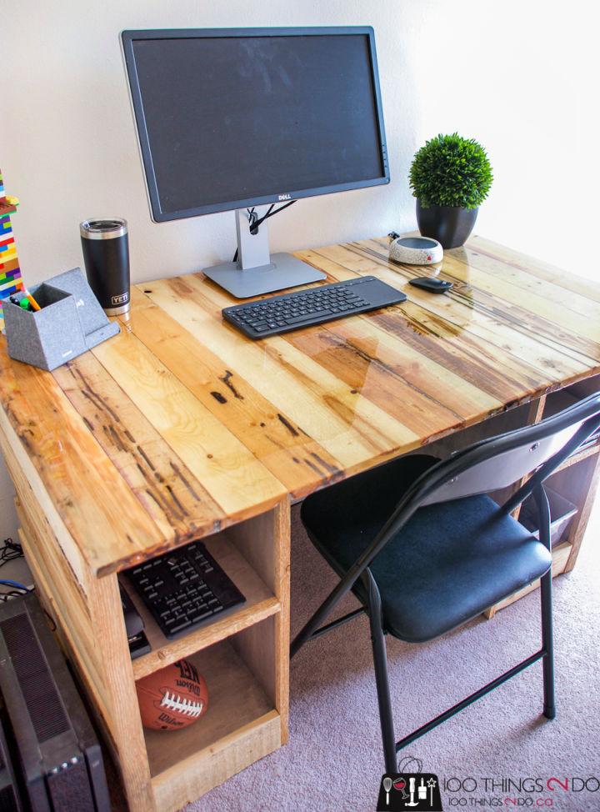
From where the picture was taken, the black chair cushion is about 1.73 meters away.
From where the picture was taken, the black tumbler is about 1.77 meters away.
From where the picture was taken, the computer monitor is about 1.83 meters away.
